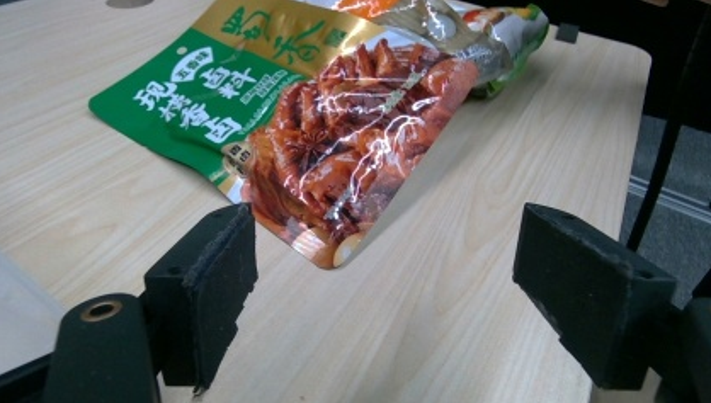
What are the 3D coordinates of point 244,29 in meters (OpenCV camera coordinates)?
(-0.088, -0.136, 0.291)

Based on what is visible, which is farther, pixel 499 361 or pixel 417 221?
pixel 417 221

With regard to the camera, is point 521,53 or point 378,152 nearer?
point 378,152

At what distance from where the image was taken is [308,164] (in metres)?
0.214

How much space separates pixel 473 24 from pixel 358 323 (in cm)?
24.9

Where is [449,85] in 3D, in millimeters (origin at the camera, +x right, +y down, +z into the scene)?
(60, -73, 234)

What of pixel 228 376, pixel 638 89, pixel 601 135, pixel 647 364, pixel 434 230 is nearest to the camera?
pixel 647 364

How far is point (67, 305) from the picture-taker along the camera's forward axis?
6.65 inches

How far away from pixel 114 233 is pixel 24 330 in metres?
0.088

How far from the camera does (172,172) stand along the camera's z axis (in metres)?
0.231

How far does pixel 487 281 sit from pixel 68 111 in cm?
30.9

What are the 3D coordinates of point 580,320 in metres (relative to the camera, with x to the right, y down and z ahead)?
(0.047, 0.025, 0.076)

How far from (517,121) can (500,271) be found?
5.65 inches

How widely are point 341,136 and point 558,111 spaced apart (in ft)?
0.634

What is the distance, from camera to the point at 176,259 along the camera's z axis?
7.2 centimetres

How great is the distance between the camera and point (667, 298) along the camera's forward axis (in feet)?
0.211

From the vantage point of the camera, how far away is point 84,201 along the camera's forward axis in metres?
0.211

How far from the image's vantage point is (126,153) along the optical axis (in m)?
0.240

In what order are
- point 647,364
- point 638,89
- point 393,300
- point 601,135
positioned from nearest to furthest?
point 647,364, point 393,300, point 601,135, point 638,89

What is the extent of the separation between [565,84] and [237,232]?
343mm

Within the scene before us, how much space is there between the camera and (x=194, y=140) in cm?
23.7

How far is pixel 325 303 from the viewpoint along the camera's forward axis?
0.579 ft
